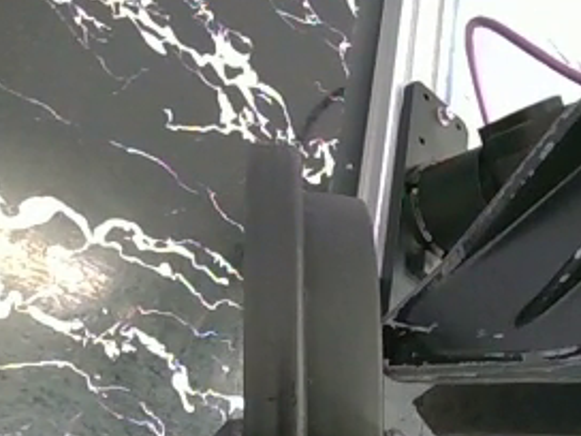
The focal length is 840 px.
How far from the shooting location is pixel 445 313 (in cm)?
18.2

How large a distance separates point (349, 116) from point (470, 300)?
399mm

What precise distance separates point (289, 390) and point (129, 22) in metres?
0.374

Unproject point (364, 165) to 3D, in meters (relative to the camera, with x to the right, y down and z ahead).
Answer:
(0.050, -0.034, 0.570)

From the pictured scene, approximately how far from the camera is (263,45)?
529 millimetres

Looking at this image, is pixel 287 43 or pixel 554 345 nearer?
pixel 554 345

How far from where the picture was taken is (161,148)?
446 mm

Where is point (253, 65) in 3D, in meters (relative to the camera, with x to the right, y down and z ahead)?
(-0.022, -0.090, 0.517)

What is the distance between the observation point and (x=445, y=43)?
2.243 ft

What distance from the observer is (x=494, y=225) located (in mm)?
184

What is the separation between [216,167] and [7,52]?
12.3 centimetres

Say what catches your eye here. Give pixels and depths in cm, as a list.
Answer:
- flat round black lid [308,349]: 11.9 cm

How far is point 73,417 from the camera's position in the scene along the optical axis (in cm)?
36.2

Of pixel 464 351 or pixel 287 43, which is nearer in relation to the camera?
pixel 464 351

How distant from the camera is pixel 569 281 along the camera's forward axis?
16.9cm

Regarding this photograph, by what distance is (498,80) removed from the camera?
2.431 feet

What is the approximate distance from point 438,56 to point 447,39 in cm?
2.5

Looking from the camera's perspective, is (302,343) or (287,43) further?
(287,43)
